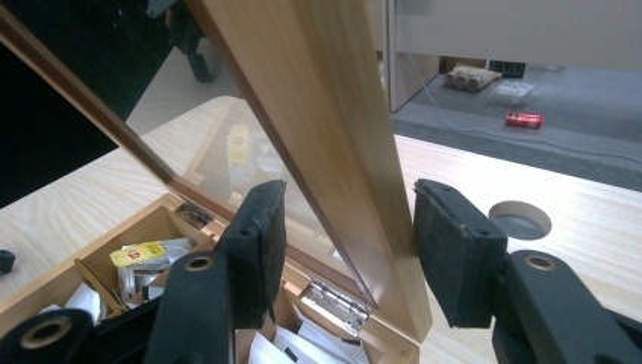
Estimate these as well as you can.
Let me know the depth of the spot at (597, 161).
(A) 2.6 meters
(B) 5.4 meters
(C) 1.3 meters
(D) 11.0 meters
(C)
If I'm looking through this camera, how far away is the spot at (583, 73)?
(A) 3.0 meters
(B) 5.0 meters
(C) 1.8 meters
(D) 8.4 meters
(C)
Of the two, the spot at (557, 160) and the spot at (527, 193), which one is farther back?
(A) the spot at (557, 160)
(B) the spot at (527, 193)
(A)
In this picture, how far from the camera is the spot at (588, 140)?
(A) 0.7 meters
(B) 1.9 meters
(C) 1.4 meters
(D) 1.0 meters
(C)
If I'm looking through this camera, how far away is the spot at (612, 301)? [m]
0.2 meters
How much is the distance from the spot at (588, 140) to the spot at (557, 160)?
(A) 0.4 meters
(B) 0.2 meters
(B)
